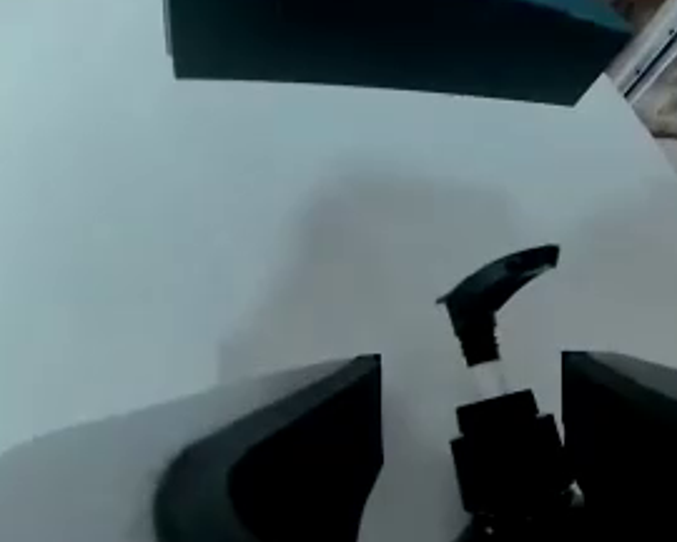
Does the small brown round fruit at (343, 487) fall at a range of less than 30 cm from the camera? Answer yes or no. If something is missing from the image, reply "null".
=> null
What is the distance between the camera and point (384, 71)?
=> 16.7 cm
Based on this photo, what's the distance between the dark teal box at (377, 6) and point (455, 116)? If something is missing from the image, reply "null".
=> 7.2 cm
